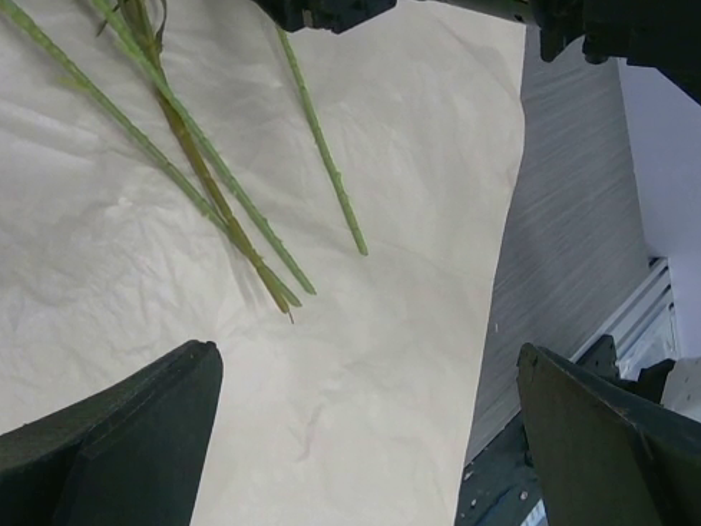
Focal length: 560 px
Operator: Measure point 42,439 to point 264,26, straight line. Give it in metres.
Robot: 0.33 m
Operator: Distance of point 347,118 from the lens? Give it in metres.
Robot: Depth: 0.40 m.
Operator: How much distance separates the camera from point 199,265? Give it in metres.
Robot: It's about 0.33 m away.
